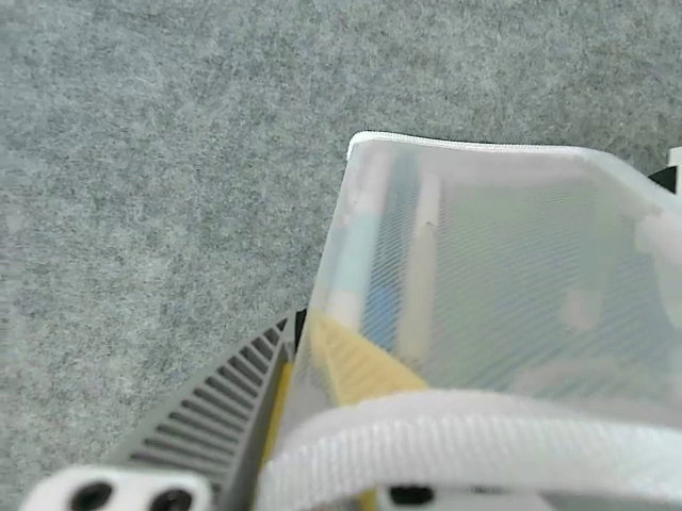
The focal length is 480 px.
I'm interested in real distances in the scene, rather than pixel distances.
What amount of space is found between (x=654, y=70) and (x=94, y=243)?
308 millimetres

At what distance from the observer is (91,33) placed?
23.0cm

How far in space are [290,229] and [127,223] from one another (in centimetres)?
8.1

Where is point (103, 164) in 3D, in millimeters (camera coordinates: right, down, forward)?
(-110, -42, 237)

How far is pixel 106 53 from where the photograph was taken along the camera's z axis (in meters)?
0.23

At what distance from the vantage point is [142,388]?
24.8cm

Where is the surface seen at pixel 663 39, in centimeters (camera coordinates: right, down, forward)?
(18.1, -11.4, 25.9)

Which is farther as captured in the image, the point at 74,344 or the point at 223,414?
the point at 74,344

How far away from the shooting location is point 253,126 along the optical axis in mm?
241

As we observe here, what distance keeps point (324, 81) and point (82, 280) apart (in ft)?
0.51

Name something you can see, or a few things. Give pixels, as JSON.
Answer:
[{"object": "pouch", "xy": [502, 266]}]

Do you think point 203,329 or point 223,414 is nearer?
point 223,414

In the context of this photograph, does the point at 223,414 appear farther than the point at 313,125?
No

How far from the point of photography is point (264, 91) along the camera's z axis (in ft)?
0.79

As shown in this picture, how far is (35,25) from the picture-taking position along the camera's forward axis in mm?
227

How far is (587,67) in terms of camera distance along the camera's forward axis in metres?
0.26

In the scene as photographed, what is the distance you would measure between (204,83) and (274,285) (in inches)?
4.19

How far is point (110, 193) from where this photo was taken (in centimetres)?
23.8
